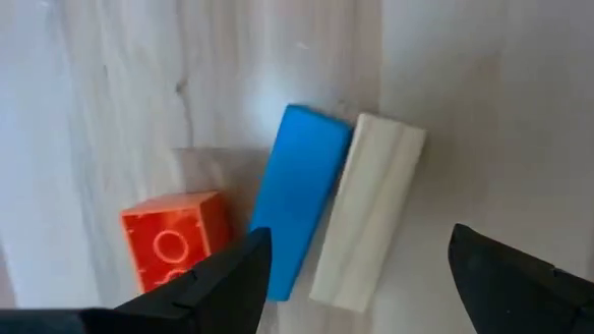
To get closer to the orange-red studded block at pixel 177,225, which way should the gripper slide sideways in the camera's view, right or left? Answer: left
If the orange-red studded block at pixel 177,225 were pushed a little toward the left edge of the frame, would it get farther from the centre? Answer: yes
